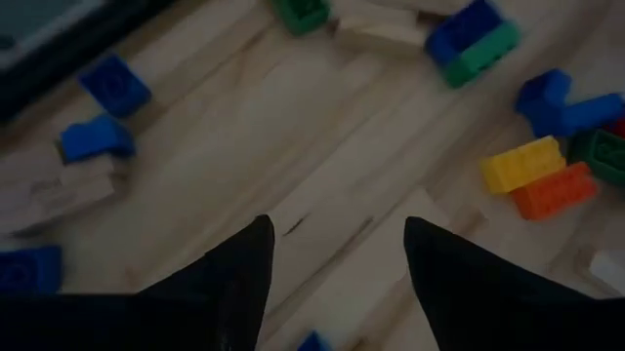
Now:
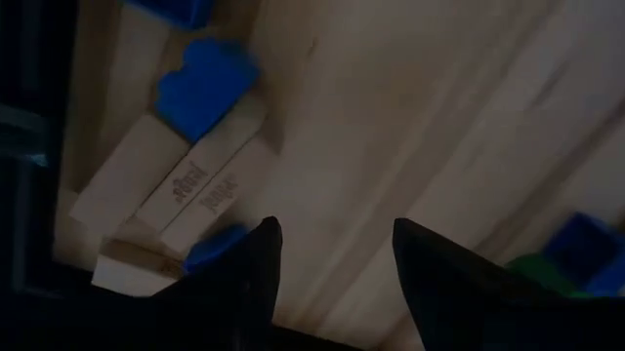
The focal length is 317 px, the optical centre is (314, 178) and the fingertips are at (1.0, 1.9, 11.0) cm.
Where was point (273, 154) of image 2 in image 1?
[113, 189]
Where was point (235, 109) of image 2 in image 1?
[103, 156]
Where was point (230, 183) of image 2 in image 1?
[71, 199]
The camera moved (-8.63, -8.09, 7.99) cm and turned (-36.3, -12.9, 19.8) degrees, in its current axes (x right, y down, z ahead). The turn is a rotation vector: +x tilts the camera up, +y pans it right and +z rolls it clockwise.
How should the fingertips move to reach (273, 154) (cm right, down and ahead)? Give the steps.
Same point in image 1: (113, 189)
Lens distortion: small
Without the rotation = (113, 189) rotated by (36.3, 12.9, -19.8) degrees = (165, 41)
Parallax in y = 41 - 154 = -113 px
Pixels from centre = 41 - 178 = -137 px
Depth = (focal length × move down - pixels from centre × move ahead) / parallax = (317 × (-8.09) - (-137) × 7.99) / (-113) = (-2564.53 - (-1094.63)) / (-113) = -1469.9 / (-113) = 13.0 cm
Right of the camera = (x - centre x) × depth / focal length = (273 - 314) × 13.0 / 317 = -1.7 cm
Down from the camera = (y - centre y) × depth / focal length = (154 - 178) × 13.0 / 317 = -1.0 cm
From the fingertips = (right, down, depth) - fingertips = (-1.7, -1.0, 13.0) - (1.0, 1.9, 11.0) = (-2.7, -2.9, 2.0) cm
Between the fingers? no
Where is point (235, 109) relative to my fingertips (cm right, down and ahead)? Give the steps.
Same point in image 1: (103, 156)
Lens distortion: small
Without the rotation = (103, 156) rotated by (36.3, 12.9, -19.8) degrees = (135, 11)
Parallax in x = 135 - 235 = -100 px
Pixels from centre = 135 - 314 = -179 px
Depth = (focal length × move right - pixels from centre × move ahead) / parallax = (317 × (-8.63) - (-179) × 7.99) / (-100) = (-2735.71 - (-1430.21)) / (-100) = -1305.5 / (-100) = 13.1 cm
Right of the camera = (x - centre x) × depth / focal length = (235 - 314) × 13.1 / 317 = -3.3 cm
Down from the camera = (y - centre y) × depth / focal length = (109 - 178) × 13.1 / 317 = -2.9 cm
From the fingertips = (right, down, depth) - fingertips = (-3.3, -2.9, 13.1) - (1.0, 1.9, 11.0) = (-4.3, -4.8, 2.1) cm
Between the fingers? no
